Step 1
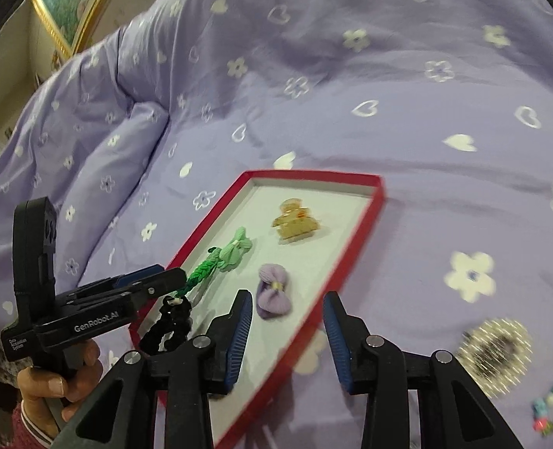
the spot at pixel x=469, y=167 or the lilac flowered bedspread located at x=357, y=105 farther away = the lilac flowered bedspread located at x=357, y=105
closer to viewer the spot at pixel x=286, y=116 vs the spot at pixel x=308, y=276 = the spot at pixel x=308, y=276
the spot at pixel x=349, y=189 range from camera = 24.7 cm
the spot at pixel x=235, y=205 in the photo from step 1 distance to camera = 34.4 cm
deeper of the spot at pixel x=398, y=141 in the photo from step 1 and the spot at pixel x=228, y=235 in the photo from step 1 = the spot at pixel x=228, y=235 in the photo from step 1
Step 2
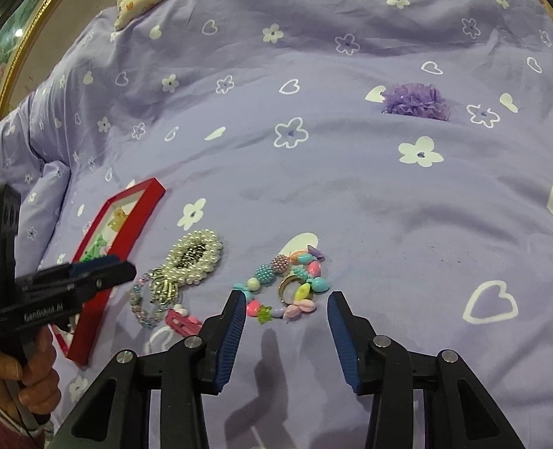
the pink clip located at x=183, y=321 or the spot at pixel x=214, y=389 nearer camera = the spot at pixel x=214, y=389
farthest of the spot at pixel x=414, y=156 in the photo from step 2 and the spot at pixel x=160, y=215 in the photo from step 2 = the spot at pixel x=160, y=215 in the photo from step 2
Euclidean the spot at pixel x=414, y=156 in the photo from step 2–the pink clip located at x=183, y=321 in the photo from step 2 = 24.3 cm
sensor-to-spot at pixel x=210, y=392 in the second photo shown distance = 6.3 cm
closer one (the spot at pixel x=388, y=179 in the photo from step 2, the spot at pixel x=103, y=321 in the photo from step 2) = the spot at pixel x=388, y=179 in the photo from step 2
